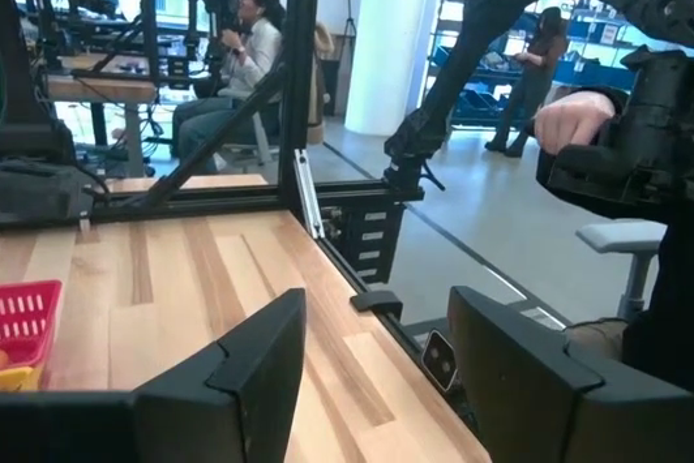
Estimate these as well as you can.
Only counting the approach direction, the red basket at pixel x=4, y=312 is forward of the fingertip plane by 23.0 cm.
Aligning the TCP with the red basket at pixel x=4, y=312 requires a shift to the left.
